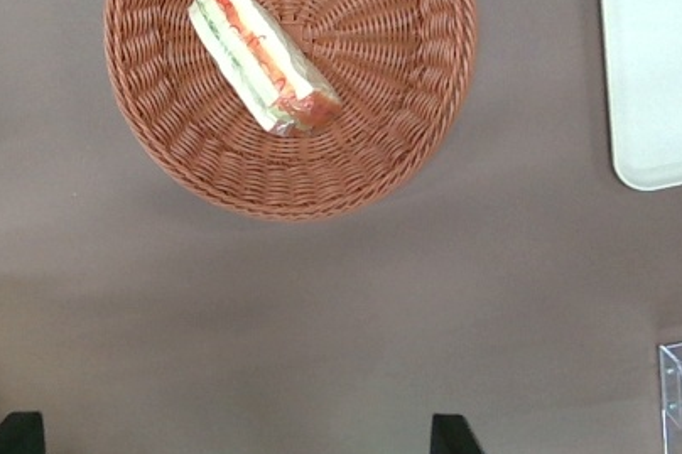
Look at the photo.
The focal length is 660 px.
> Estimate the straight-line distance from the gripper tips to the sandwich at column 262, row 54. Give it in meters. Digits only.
0.351
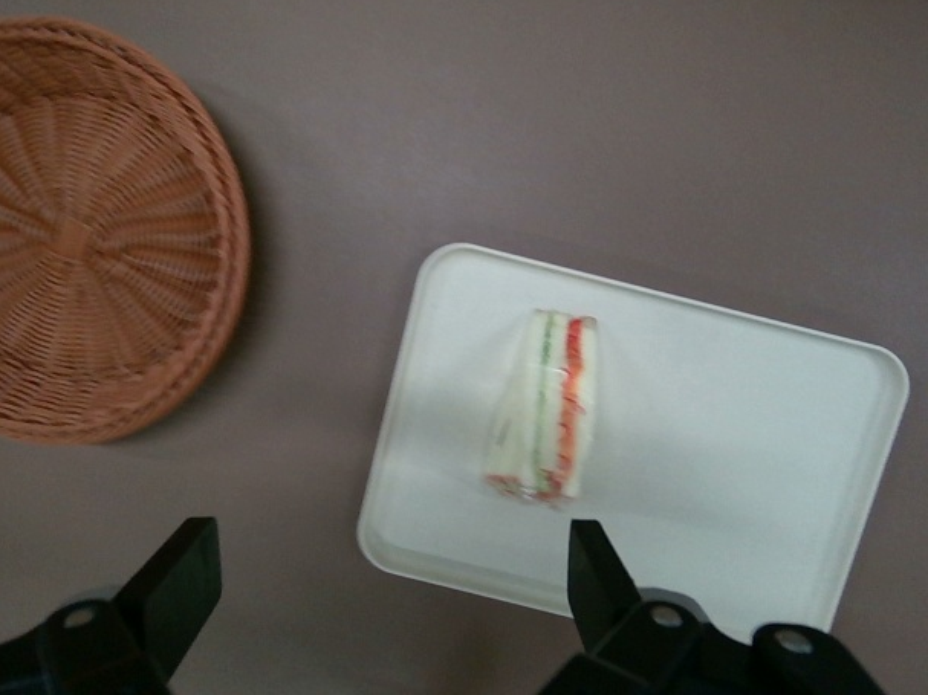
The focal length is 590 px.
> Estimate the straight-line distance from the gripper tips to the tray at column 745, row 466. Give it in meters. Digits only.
0.389
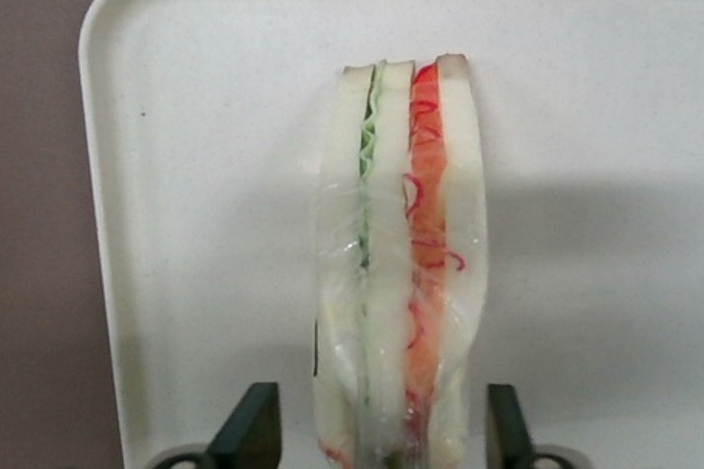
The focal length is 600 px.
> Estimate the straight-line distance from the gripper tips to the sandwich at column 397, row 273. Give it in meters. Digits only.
0.038
